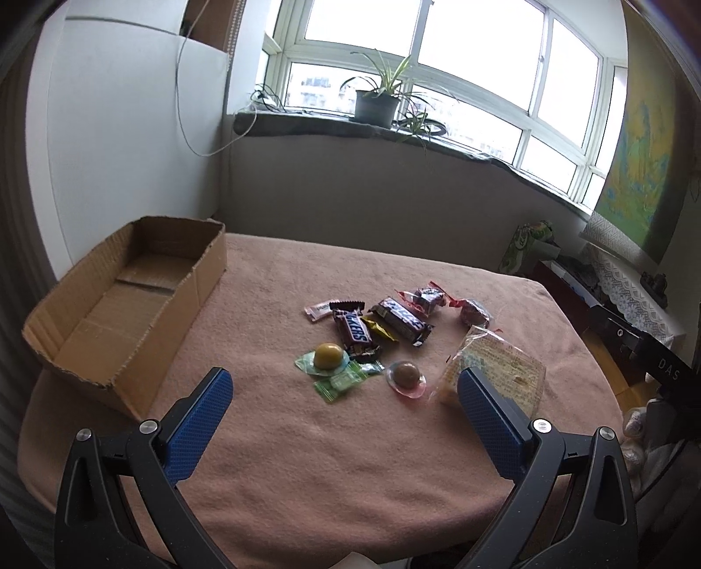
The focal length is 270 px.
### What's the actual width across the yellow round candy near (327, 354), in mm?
27mm.

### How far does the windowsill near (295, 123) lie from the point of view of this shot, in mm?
665mm.

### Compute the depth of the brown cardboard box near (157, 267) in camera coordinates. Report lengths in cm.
31.5cm.

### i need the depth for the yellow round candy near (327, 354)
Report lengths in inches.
9.8in.

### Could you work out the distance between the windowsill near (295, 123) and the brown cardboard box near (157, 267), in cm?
58.6cm.

